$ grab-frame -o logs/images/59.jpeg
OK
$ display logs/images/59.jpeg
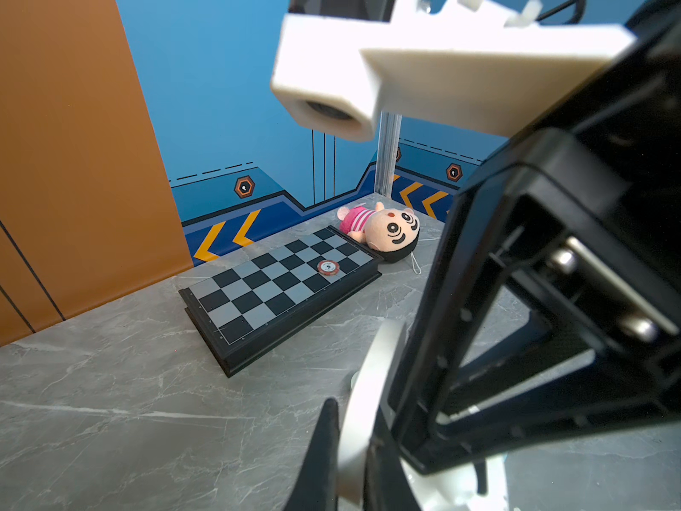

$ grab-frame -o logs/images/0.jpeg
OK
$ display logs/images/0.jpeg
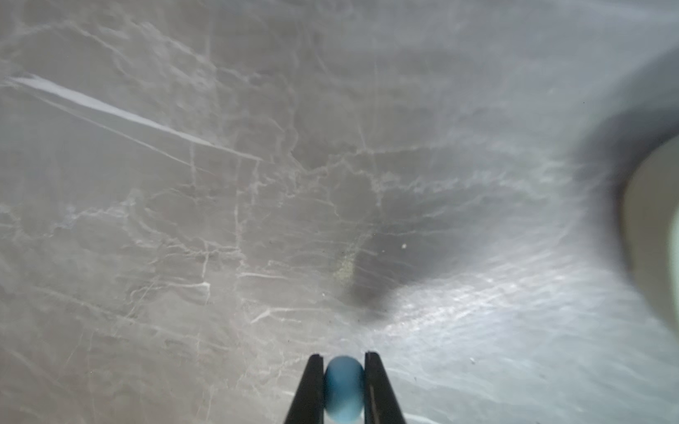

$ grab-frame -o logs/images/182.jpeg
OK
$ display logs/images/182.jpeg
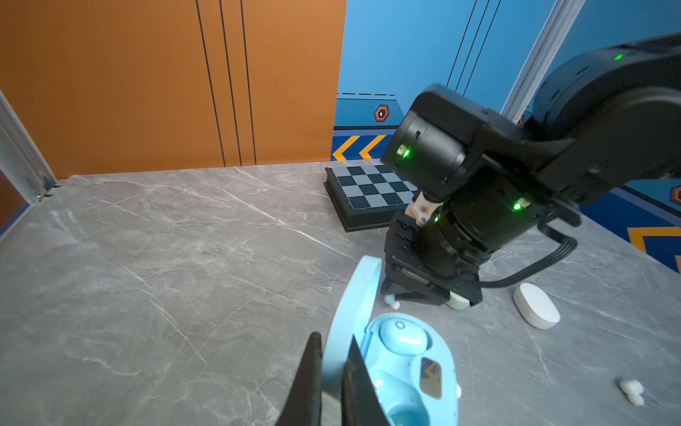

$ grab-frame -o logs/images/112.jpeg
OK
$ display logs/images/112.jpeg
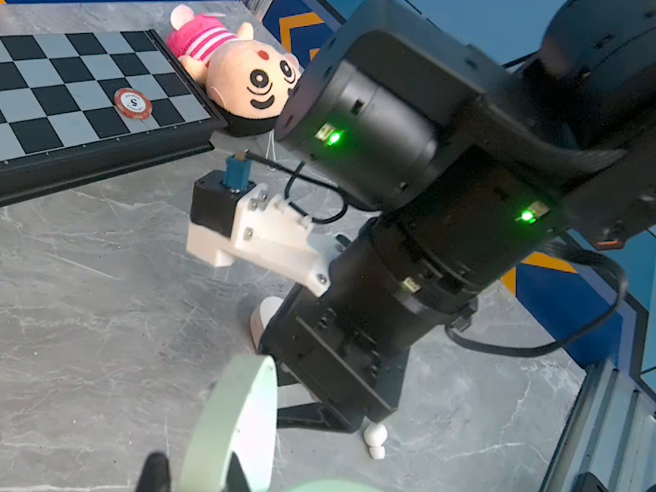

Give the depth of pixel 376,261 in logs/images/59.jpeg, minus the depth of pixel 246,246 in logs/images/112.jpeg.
0.264m.

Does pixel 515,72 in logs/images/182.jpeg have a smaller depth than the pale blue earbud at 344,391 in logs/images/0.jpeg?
Nope.

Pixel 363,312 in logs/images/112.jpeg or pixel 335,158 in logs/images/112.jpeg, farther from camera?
Pixel 363,312 in logs/images/112.jpeg.

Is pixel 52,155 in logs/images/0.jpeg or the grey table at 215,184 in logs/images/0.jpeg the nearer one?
The grey table at 215,184 in logs/images/0.jpeg.

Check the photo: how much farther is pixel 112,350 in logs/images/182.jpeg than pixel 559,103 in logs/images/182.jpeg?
Around 0.121m.

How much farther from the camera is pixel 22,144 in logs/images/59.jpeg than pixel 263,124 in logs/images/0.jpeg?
0.266m.

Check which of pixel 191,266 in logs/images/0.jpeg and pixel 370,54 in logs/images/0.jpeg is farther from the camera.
Pixel 191,266 in logs/images/0.jpeg.

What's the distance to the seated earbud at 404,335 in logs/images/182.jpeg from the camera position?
Around 0.107m.

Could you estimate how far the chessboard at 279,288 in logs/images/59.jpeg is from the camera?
Around 0.473m.

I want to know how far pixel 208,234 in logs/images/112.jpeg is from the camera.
Around 0.282m.

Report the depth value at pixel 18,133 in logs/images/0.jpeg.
Around 0.148m.

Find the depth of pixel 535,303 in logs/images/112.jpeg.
Around 0.793m.

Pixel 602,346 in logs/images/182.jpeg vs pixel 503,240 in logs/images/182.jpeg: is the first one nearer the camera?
Nope.

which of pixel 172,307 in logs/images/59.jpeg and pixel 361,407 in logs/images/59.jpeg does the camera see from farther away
Pixel 172,307 in logs/images/59.jpeg.

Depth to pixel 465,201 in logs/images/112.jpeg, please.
Around 0.234m.

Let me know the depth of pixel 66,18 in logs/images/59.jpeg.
Around 0.352m.

